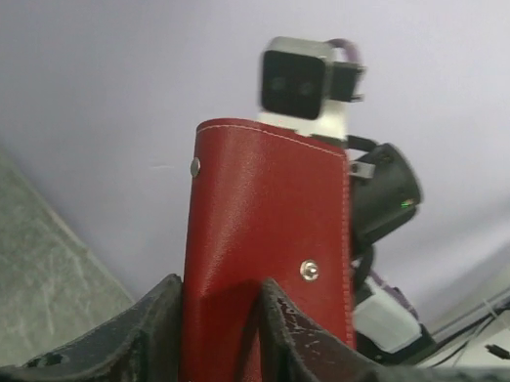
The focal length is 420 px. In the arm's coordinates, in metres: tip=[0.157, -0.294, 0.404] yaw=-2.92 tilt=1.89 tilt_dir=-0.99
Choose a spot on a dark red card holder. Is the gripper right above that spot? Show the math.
Dark red card holder: pixel (269, 190)
Going straight down, the gripper lands at: (221, 283)
Error right in the picture ≈ -0.009 m (as if seen from straight overhead; perspective puts the point's pixel right of the landing spot)
Error up in the picture ≈ 0.017 m
Picture right, in the arm's axes = (cos(yaw), sin(yaw)) = (cos(-2.92), sin(-2.92)) = (-0.976, -0.220)
Picture up, in the arm's axes = (-sin(yaw), cos(yaw)) = (0.220, -0.976)
Move = error right × picture right + error up × picture up = -0.009 × (-0.976, -0.220) + 0.017 × (0.220, -0.976) = (0.013, -0.015) m
Goal = tip + move = (0.157, -0.294) + (0.013, -0.015) = (0.170, -0.309) m
Distance to move = √(0.013² + (-0.015)²) = 0.01985 m
Lined up (within 0.02 m)? 0.01985 < 0.02, so yes
